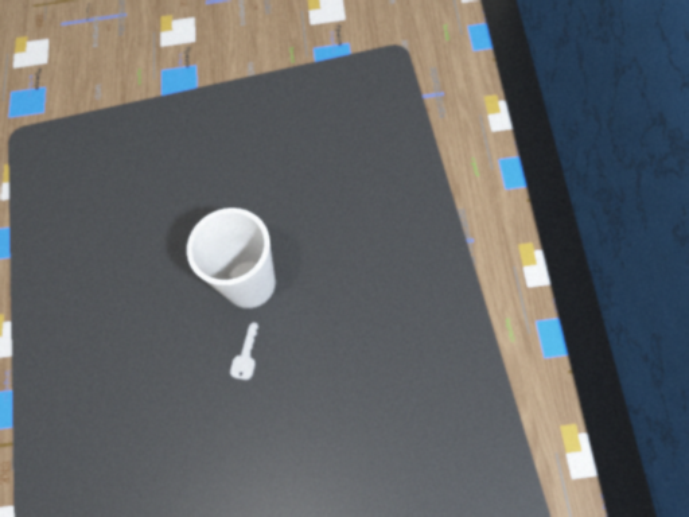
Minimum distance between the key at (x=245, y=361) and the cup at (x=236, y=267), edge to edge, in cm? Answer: Approximately 1.5 centimeters
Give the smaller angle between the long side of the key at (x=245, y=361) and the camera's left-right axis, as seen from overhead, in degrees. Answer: Approximately 78 deg
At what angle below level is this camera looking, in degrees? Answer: Approximately 67 deg
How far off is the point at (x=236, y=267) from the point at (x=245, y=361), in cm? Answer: Approximately 8.8 centimeters
